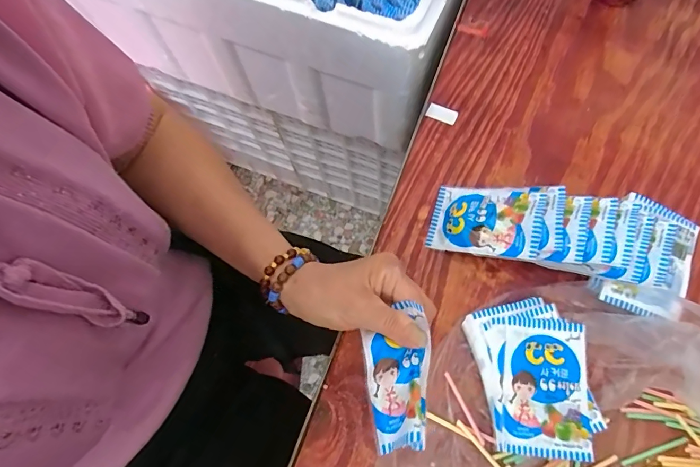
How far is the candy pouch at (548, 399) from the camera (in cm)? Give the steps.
Endpoints: (545, 321), (544, 458)
True span ≈ 11.2 cm
Span in the image = √((545 - 544)² + (458 - 321)²) = 137 px
Focal length ≈ 420 px
Depth = focal length × true span / span in the image = 420 × 11.2 / 137 = 34.3 cm
